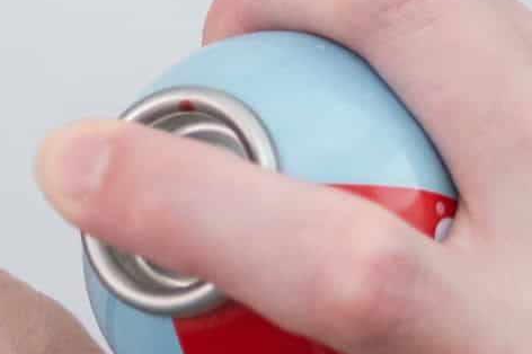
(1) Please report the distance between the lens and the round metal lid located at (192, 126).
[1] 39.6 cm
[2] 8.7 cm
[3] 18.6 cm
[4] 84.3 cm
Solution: 1
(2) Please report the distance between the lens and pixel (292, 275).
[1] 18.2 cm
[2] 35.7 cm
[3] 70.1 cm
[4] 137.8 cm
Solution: 2
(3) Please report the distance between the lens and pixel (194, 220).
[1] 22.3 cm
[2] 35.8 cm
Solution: 2
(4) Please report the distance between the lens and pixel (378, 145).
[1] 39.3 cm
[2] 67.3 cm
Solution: 1
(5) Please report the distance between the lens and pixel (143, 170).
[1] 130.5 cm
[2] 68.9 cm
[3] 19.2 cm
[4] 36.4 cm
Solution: 4
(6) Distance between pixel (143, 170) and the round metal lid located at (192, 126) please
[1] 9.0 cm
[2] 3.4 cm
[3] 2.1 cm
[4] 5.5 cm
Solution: 2
